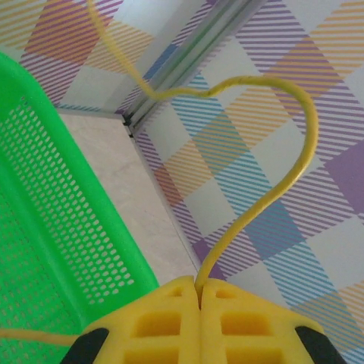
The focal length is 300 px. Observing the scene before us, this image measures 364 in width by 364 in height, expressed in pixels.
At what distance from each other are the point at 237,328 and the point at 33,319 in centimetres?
30.0

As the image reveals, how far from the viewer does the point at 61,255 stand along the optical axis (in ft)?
1.132

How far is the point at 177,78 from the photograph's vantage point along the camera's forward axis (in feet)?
1.845

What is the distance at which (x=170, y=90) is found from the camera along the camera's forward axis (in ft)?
1.872

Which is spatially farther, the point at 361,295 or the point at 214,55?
the point at 214,55

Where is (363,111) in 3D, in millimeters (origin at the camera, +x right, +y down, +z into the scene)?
(254, -98, 401)

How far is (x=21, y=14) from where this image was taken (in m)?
0.353

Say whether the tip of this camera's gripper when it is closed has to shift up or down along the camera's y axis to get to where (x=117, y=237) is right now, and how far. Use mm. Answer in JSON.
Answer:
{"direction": "down", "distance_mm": 22}

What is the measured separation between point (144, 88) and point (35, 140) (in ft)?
0.962

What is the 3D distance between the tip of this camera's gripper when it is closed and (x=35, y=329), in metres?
0.278

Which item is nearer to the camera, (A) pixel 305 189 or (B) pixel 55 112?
(B) pixel 55 112

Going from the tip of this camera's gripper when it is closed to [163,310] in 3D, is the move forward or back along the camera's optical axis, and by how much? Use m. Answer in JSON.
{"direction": "back", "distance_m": 0.021}

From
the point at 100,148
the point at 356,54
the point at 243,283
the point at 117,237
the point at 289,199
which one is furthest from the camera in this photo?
the point at 243,283

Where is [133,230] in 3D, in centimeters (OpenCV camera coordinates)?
(-7.3, 7.3, 45.9)

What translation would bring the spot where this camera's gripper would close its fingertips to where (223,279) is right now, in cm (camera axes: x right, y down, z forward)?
(7.4, 15.1, 47.4)

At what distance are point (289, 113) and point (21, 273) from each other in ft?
1.381

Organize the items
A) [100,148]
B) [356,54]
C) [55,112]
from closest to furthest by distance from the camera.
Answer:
[55,112], [356,54], [100,148]

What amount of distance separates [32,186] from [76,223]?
74 millimetres

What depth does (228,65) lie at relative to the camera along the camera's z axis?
51.8 cm

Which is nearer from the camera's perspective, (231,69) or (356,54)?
(356,54)

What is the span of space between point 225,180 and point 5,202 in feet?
1.128

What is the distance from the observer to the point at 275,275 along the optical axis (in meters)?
0.502

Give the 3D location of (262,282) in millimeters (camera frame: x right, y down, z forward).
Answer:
(143, 178, 518)

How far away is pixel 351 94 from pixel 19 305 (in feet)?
1.589

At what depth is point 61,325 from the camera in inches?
12.48

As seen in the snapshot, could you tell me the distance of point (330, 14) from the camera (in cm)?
41.4

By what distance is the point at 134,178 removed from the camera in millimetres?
521
